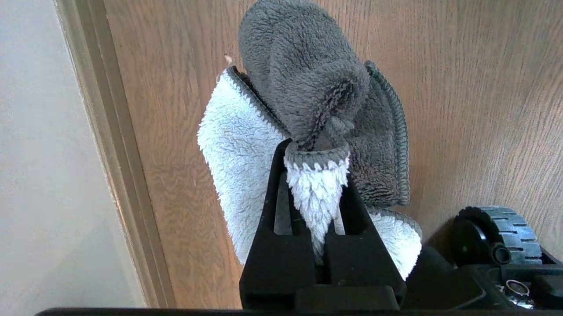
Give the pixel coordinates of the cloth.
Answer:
(308, 100)

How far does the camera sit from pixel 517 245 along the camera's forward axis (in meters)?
0.371
